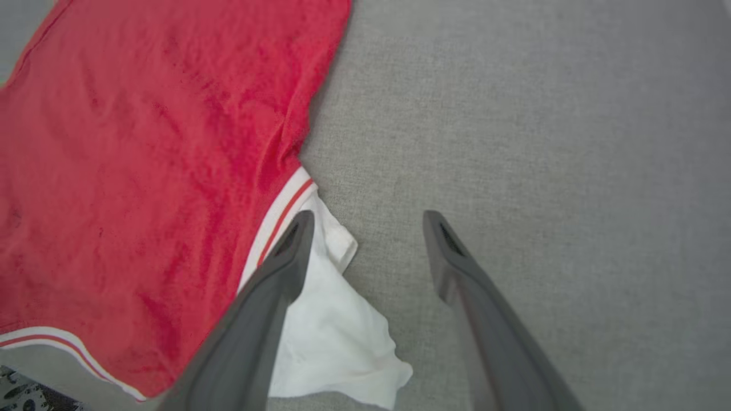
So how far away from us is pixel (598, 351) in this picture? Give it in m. about 0.156 meters
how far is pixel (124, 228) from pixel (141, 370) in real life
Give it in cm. about 9.7 centimeters
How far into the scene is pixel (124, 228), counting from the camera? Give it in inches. about 7.6 inches
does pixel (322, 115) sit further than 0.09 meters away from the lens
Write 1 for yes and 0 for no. 1
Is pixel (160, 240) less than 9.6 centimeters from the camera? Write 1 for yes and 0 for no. 0
